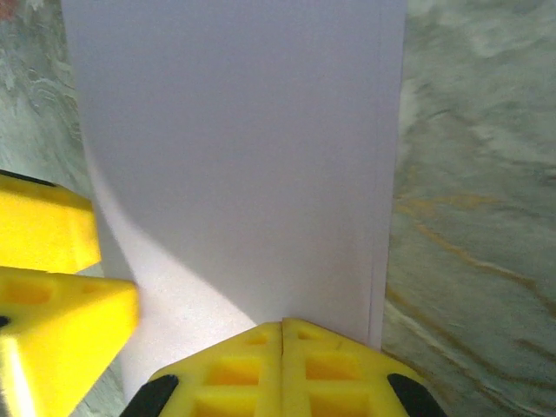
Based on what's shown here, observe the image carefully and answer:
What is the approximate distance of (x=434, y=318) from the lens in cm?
6.9

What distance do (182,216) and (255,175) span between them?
0.120 ft

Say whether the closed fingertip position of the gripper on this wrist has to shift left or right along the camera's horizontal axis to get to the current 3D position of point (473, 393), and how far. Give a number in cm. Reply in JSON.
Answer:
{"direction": "right", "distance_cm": 3.8}

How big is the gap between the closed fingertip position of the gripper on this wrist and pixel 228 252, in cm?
2.9

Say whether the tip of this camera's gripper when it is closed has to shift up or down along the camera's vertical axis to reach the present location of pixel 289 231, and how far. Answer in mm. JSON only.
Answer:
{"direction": "up", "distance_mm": 30}

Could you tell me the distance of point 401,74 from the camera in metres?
0.07

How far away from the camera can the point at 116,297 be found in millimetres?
93

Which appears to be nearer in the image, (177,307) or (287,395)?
(287,395)

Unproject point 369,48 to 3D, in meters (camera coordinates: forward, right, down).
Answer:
(0.067, 0.018, -0.032)

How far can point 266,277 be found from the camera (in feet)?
0.31

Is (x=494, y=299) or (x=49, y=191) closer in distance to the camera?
(x=494, y=299)

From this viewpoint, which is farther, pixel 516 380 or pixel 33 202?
pixel 33 202

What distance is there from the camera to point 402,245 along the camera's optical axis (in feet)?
0.23

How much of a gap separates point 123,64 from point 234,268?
0.274 feet

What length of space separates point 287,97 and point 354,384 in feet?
0.20

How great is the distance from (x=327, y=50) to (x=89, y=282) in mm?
84

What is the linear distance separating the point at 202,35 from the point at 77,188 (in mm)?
113

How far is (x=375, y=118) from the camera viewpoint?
6.9 cm

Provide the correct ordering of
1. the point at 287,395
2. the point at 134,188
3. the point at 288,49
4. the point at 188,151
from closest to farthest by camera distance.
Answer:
the point at 287,395, the point at 288,49, the point at 188,151, the point at 134,188

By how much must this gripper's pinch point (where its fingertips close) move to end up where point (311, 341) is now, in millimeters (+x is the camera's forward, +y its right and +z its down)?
(-16, 6, -5)

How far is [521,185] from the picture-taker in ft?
0.18

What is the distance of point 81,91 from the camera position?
144 millimetres

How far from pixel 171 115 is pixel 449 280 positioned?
0.09 meters

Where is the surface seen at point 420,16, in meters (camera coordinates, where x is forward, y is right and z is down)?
(0.061, 0.026, -0.035)

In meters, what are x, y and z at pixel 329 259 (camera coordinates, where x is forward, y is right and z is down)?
(0.082, 0.012, 0.012)

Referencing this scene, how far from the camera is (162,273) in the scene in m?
0.13

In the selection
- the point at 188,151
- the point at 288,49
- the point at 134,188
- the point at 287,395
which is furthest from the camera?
the point at 134,188
